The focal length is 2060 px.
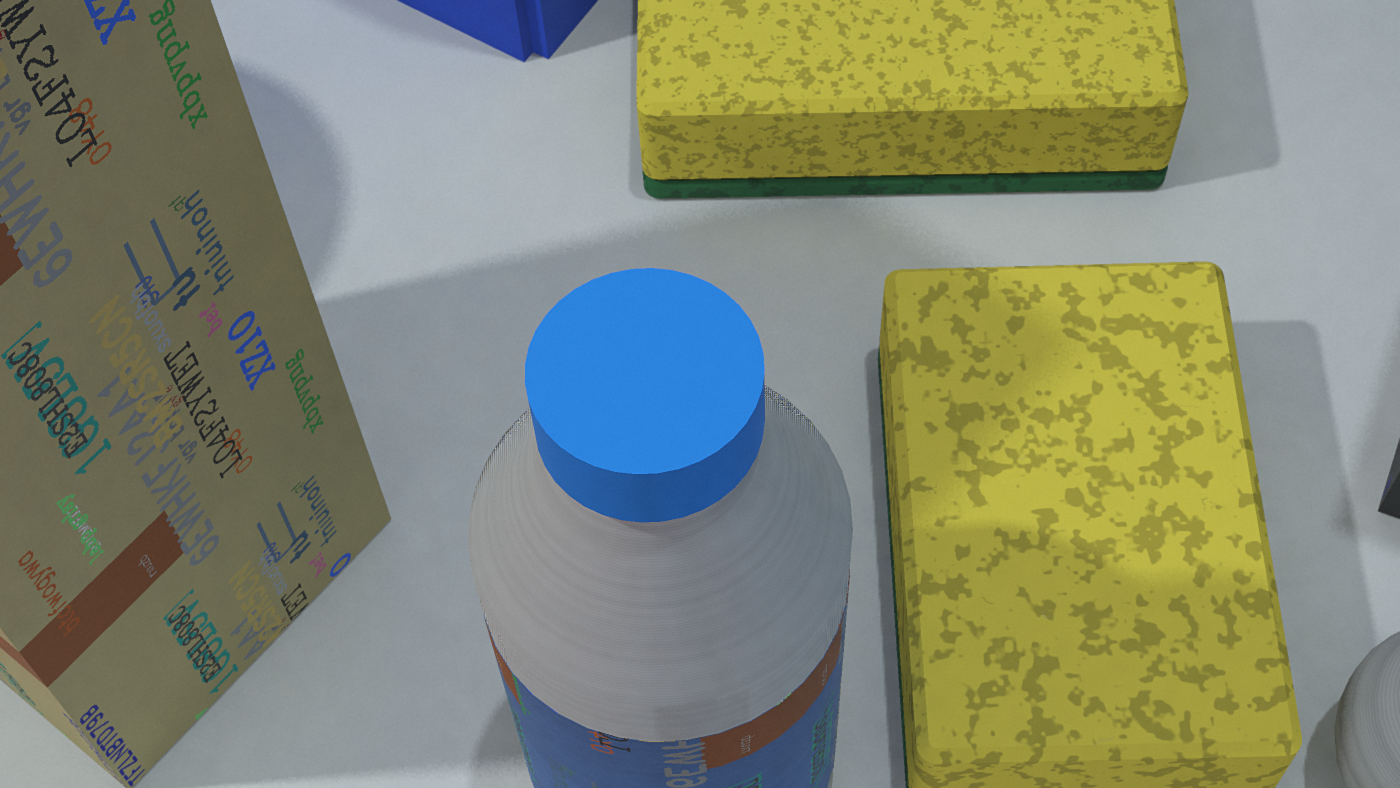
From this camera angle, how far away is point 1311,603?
392 mm

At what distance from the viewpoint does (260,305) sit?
325 mm

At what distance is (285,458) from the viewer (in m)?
0.358

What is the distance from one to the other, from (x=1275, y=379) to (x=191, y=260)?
223 millimetres

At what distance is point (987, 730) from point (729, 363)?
118mm

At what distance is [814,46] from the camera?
1.387 ft

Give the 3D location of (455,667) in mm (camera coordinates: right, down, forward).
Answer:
(-46, 52, 390)

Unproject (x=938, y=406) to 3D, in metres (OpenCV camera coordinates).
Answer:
(0.044, 0.002, 0.380)

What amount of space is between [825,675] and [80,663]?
125 millimetres

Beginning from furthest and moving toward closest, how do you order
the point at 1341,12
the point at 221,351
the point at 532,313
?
1. the point at 1341,12
2. the point at 532,313
3. the point at 221,351

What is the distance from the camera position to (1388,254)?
43.1 centimetres

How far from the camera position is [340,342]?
42.7 centimetres

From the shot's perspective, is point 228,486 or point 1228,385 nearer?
point 228,486

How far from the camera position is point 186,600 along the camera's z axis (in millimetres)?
357

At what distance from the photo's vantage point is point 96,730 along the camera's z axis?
0.356m

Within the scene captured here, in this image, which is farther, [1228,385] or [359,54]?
[359,54]

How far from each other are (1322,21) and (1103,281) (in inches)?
4.45

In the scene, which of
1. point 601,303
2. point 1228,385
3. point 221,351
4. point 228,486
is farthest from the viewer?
point 1228,385

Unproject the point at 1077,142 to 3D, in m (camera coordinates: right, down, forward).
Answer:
(0.078, -0.052, 0.425)

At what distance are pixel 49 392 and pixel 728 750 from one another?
0.110 m

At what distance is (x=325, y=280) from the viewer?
435 mm

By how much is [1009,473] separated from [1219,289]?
0.058m
